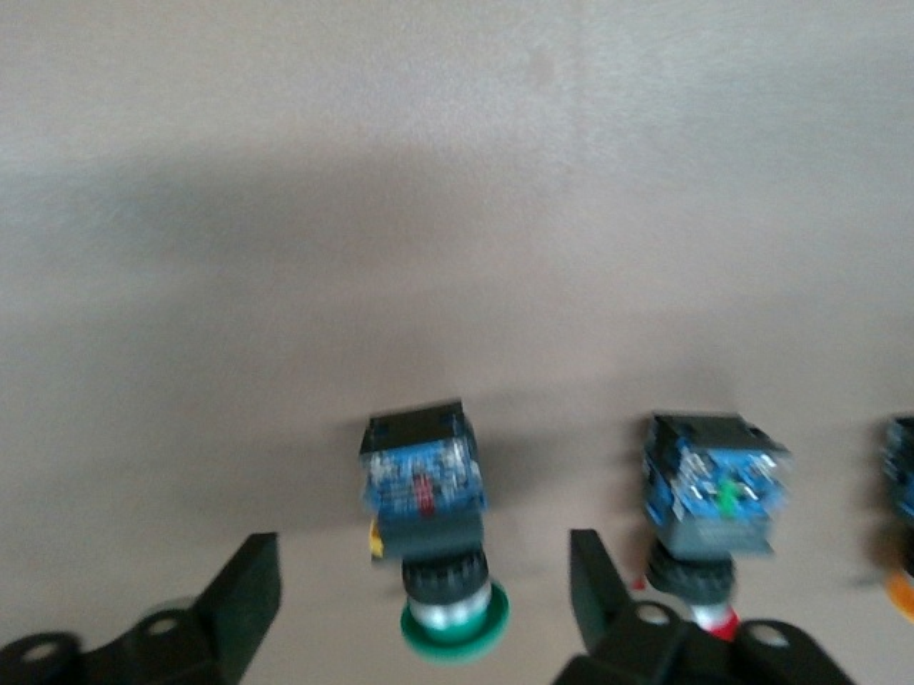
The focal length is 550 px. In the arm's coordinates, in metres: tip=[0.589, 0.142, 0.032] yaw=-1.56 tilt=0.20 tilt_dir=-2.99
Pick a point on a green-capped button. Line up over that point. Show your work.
Green-capped button: pixel (436, 550)
Spot straight below the gripper: (424, 539)
Error right in the picture ≈ 0.004 m
Error up in the picture ≈ -0.003 m
Picture right, in the arm's axes = (cos(yaw), sin(yaw)) = (cos(-1.56), sin(-1.56)) = (0.011, -1.000)
Picture up, in the arm's axes = (-sin(yaw), cos(yaw)) = (1.000, 0.011)
Move = error right × picture right + error up × picture up = 0.004 × (0.011, -1.000) + (-0.003) × (1.000, 0.011) = (-0.003, -0.004) m
New position = tip + move = (0.589, 0.142) + (-0.003, -0.004) = (0.586, 0.138) m
Length of the move = √((-0.003)² + (-0.004)²) = 0.005 m
Lined up before moving (within 0.02 m)? 0.005 < 0.02, so yes
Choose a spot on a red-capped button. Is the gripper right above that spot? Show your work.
Red-capped button: pixel (711, 501)
Spot straight below the gripper: (424, 539)
Error right in the picture ≈ 0.091 m
Error up in the picture ≈ 0.006 m
Picture right, in the arm's axes = (cos(yaw), sin(yaw)) = (cos(-1.56), sin(-1.56)) = (0.011, -1.000)
Picture up, in the arm's axes = (-sin(yaw), cos(yaw)) = (1.000, 0.011)
Move = error right × picture right + error up × picture up = 0.091 × (0.011, -1.000) + 0.006 × (1.000, 0.011) = (0.007, -0.091) m
New position = tip + move = (0.589, 0.142) + (0.007, -0.091) = (0.596, 0.051) m
Length of the move = √(0.007² + (-0.091)²) = 0.091 m
Lined up (within 0.02 m)? 0.091 ≥ 0.02, so no
